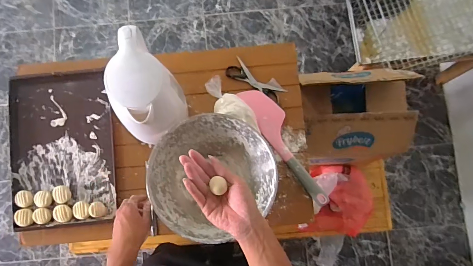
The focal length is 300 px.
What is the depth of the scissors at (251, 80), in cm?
72.0
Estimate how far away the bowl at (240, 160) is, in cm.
65.1
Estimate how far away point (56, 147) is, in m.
0.691
